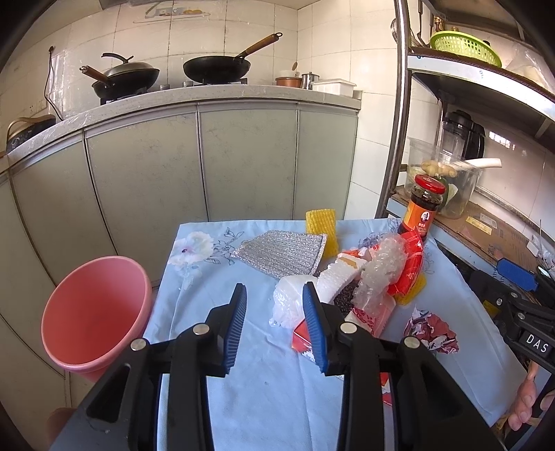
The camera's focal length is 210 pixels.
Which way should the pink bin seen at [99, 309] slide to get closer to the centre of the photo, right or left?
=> Right.
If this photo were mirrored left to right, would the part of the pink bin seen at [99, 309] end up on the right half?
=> Yes.
